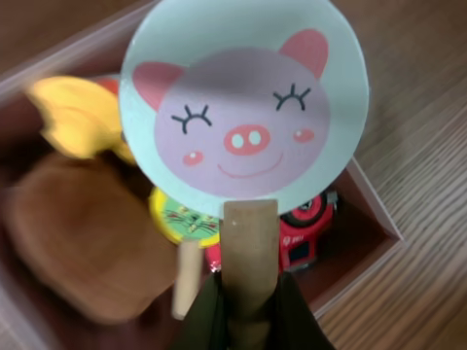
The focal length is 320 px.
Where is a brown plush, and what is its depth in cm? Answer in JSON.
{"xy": [92, 248], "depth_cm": 16.6}
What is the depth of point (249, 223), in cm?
7.6
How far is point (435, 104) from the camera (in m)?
0.304
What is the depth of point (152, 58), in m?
0.064
